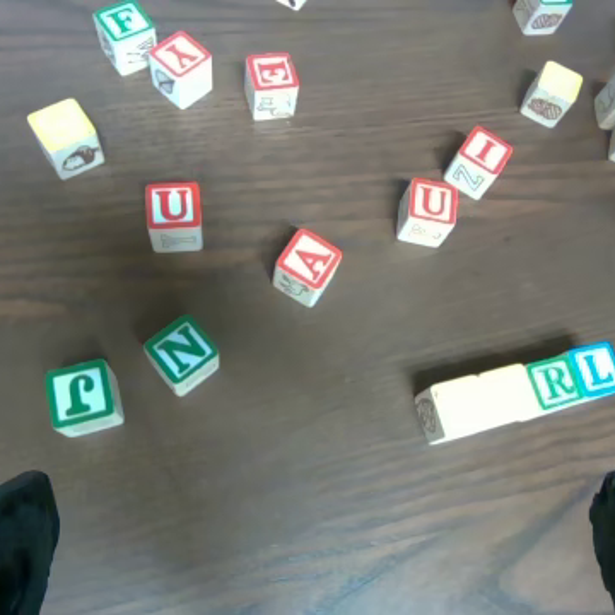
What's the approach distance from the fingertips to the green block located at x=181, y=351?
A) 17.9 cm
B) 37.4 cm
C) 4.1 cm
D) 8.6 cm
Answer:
A) 17.9 cm
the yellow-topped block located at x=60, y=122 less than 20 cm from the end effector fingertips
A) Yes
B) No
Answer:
B) No
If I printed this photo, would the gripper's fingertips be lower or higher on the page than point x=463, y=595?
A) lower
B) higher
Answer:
B) higher
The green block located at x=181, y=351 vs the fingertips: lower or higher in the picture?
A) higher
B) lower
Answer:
A) higher
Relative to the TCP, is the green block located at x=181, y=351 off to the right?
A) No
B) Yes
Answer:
A) No
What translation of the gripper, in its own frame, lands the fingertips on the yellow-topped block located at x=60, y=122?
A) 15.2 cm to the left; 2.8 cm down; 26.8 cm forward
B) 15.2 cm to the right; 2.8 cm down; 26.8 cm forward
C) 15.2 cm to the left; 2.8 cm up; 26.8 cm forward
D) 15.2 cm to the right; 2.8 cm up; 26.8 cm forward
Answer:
C) 15.2 cm to the left; 2.8 cm up; 26.8 cm forward
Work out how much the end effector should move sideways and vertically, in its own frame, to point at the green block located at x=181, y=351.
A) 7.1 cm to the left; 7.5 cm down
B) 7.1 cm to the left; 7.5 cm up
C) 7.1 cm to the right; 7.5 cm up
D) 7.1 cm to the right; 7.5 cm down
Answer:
A) 7.1 cm to the left; 7.5 cm down
